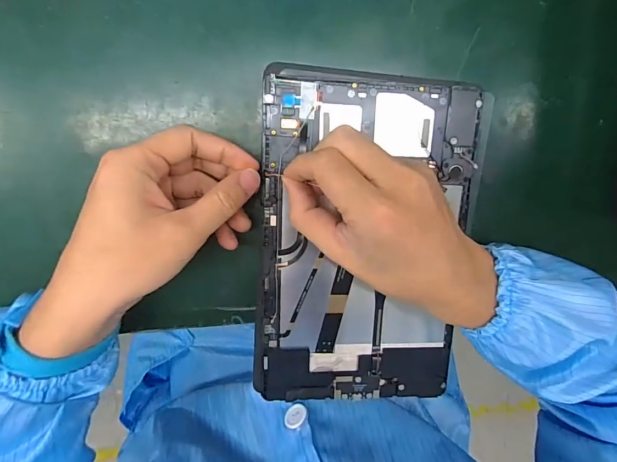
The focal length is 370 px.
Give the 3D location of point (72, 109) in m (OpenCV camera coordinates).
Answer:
(-0.161, -0.084, 0.265)

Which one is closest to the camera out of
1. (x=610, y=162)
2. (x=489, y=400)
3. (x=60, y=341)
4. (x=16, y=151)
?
(x=60, y=341)

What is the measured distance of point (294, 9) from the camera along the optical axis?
0.257 meters

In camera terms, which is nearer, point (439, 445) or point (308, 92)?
point (308, 92)

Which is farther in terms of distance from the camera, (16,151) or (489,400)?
(489,400)

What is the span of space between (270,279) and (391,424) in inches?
6.48

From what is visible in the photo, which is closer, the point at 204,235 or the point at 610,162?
the point at 204,235

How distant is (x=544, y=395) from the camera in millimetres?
255

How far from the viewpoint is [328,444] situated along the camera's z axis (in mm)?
279

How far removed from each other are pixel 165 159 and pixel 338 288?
0.482ft

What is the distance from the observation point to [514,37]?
10.56 inches

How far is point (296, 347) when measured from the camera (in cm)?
28.6

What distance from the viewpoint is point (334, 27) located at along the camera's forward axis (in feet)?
0.853

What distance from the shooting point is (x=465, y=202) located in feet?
0.877

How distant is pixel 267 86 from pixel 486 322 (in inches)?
8.14

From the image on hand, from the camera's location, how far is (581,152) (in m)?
0.333

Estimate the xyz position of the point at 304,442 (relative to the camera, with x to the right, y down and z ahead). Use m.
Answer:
(-0.002, 0.161, 0.282)

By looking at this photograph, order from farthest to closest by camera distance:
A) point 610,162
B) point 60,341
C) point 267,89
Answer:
point 610,162 > point 267,89 > point 60,341

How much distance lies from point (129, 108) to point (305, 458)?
0.281 metres

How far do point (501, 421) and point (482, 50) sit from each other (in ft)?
1.595

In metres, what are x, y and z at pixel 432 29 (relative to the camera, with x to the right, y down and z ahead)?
(0.090, -0.146, 0.263)

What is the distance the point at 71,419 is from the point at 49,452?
0.066 ft

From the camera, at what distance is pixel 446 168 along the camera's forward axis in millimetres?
259
